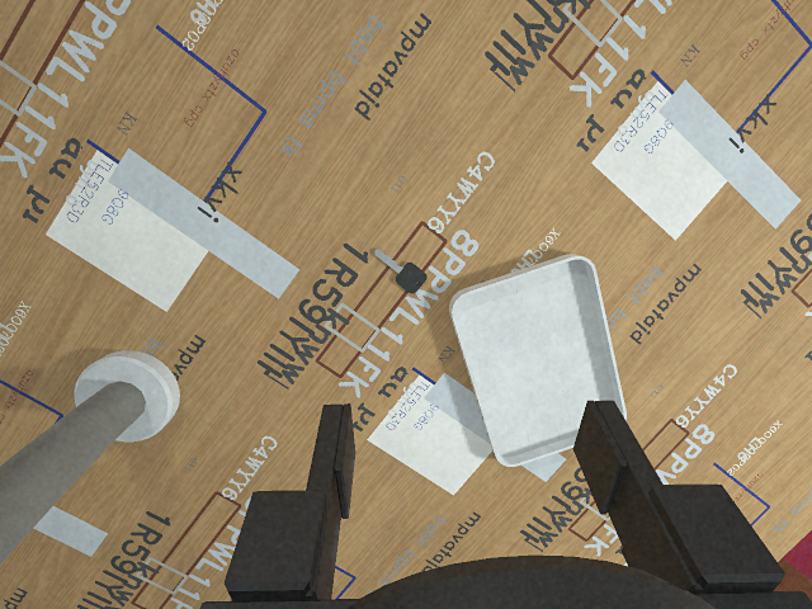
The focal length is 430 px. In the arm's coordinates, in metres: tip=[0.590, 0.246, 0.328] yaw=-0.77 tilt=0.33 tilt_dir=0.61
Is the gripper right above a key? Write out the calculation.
Key: at (405, 273)
Where the gripper would land: (401, 270)
Error right in the image: about 0.004 m
Error up in the image: about -0.003 m
Image right, in the arm's axes = (cos(yaw), sin(yaw)) = (cos(-0.77), sin(-0.77)) = (0.718, -0.696)
Image up, in the arm's axes = (-sin(yaw), cos(yaw)) = (0.696, 0.718)
Move = error right * image right + error up * image up = 0.004 * (0.718, -0.696) + (-0.003) * (0.696, 0.718) = (0.001, -0.005) m
Goal = tip + move = (0.590, 0.246) + (0.001, -0.005) = (0.591, 0.241) m
Length of the move = sqrt(0.001^2 + (-0.005)^2) = 0.005 m
Lined up (within 0.02 m)? 0.005 < 0.02, so yes
